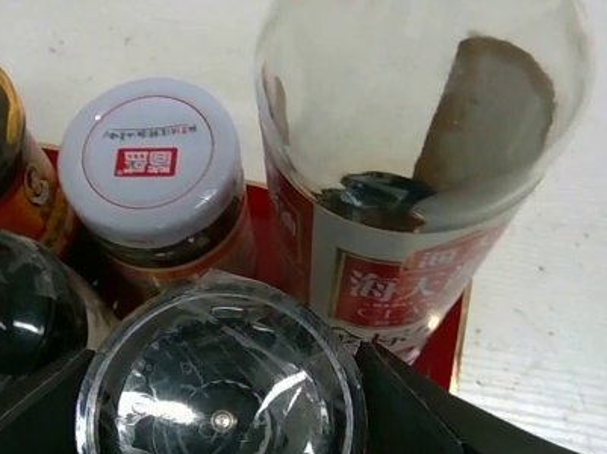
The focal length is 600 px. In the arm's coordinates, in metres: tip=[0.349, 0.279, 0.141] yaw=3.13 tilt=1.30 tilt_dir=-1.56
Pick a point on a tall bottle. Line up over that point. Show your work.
Tall bottle: at (427, 68)
Spot straight below the gripper: (226, 359)
Error right in the picture ≈ 0.042 m
Error up in the picture ≈ 0.026 m
Picture right, in the arm's axes = (cos(yaw), sin(yaw)) = (cos(3.13), sin(3.13)) = (-1.000, 0.012)
Picture up, in the arm's axes = (-sin(yaw), cos(yaw)) = (-0.012, -1.000)
Move = error right × picture right + error up × picture up = 0.042 × (-1.000, 0.012) + 0.026 × (-0.012, -1.000) = (-0.042, -0.025) m
Goal = tip + move = (0.349, 0.279) + (-0.042, -0.025) = (0.307, 0.254) m
Distance to move = √((-0.042)² + (-0.025)²) = 0.049 m
Lined up before moving (within 0.02 m)? 0.049 ≥ 0.02, so no
